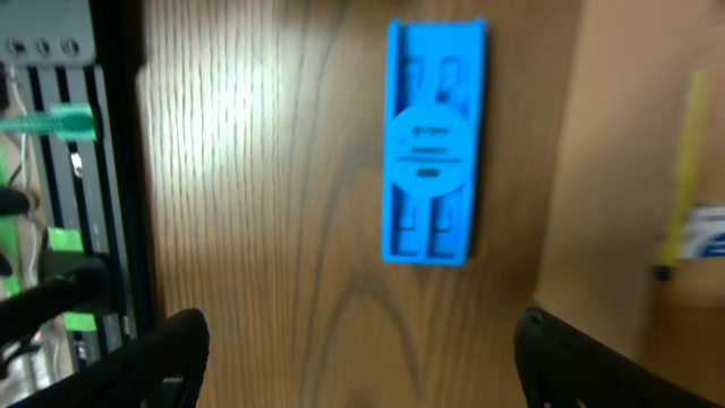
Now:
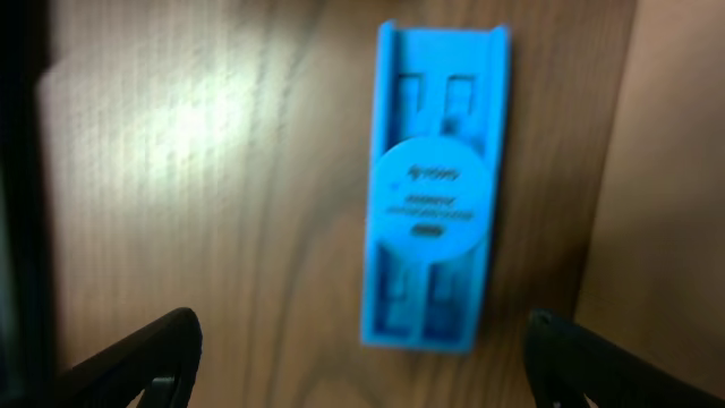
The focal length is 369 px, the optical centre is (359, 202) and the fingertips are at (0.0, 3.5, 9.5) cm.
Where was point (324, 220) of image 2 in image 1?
[351, 171]
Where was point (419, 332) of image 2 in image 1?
[425, 251]
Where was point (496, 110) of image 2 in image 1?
[476, 83]
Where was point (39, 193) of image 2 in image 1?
[139, 160]
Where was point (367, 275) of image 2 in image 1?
[385, 208]
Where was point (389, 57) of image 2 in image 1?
[396, 46]
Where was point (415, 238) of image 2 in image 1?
[419, 179]
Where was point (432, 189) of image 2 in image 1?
[430, 142]
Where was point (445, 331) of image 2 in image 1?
[444, 250]
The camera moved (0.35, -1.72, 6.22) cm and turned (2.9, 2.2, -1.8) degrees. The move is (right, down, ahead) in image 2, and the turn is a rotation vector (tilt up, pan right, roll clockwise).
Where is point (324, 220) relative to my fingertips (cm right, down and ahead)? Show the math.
In image 1: (351, 171)
Lens distortion: small
With the camera's turn undone = (351, 171) rotated by (-2.9, -2.2, 1.8) degrees = (338, 189)
Disparity in y = 189 - 220 = -31 px
Pixels from centre = 189 - 202 = -13 px
Depth = (focal length * move down - pixels from centre * move ahead) / disparity = (369 * (-1.72) - (-13) * 6.22) / (-31) = (-634.68 - (-80.86)) / (-31) = -553.82 / (-31) = 17.9 cm
Right of the camera = (x - centre x) * depth / focal length = (324 - 359) * 17.9 / 369 = -1.7 cm
Down from the camera = (y - centre y) * depth / focal length = (220 - 202) * 17.9 / 369 = 0.9 cm
From the fingertips = (right, down, depth) - fingertips = (-1.7, 0.9, 17.9) - (0.0, 3.5, 9.5) = (-1.7, -2.6, 8.4) cm
Between the fingers? no
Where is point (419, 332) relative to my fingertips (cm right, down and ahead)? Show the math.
In image 1: (425, 251)
Lens distortion: small
With the camera's turn undone = (425, 251) rotated by (-2.9, -2.2, 1.8) degrees = (409, 272)
Disparity in y = 272 - 332 = -60 px
Pixels from centre = 272 - 202 = 70 px
Depth = (focal length * move down - pixels from centre * move ahead) / disparity = (369 * (-1.72) - 70 * 6.22) / (-60) = (-634.68 - 435.4) / (-60) = -1070.08 / (-60) = 17.8 cm
Right of the camera = (x - centre x) * depth / focal length = (419 - 359) * 17.8 / 369 = 2.9 cm
Down from the camera = (y - centre y) * depth / focal length = (332 - 202) * 17.8 / 369 = 6.3 cm
From the fingertips = (right, down, depth) - fingertips = (2.9, 6.3, 17.8) - (0.0, 3.5, 9.5) = (2.9, 2.8, 8.3) cm
Between the fingers? no
